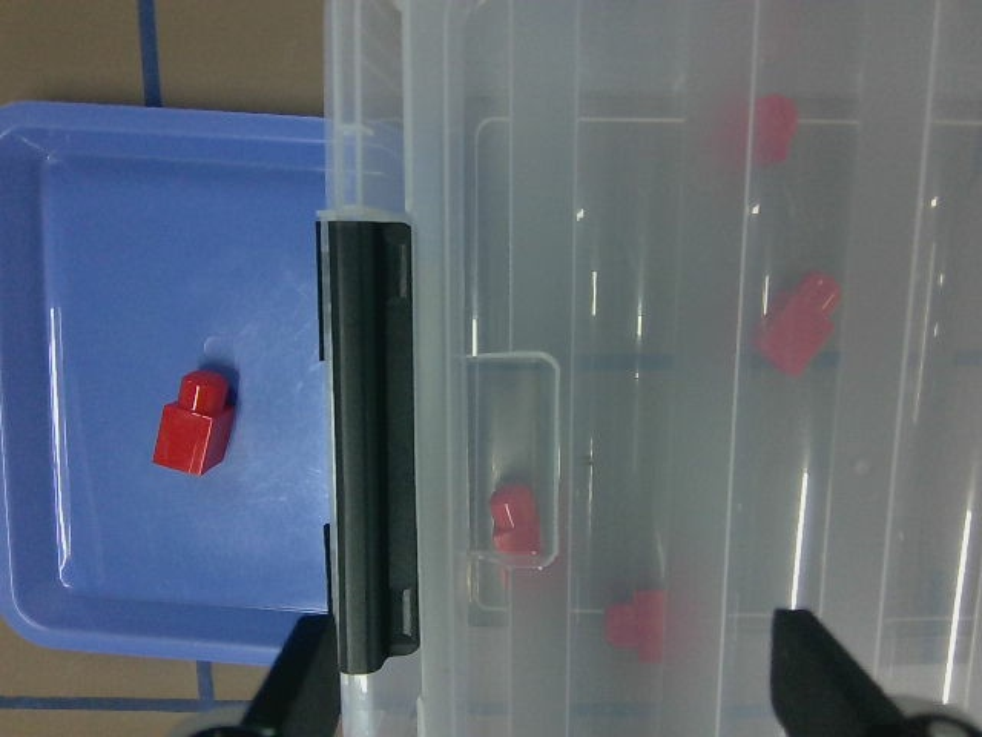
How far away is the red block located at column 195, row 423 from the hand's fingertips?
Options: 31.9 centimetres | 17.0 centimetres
31.9 centimetres
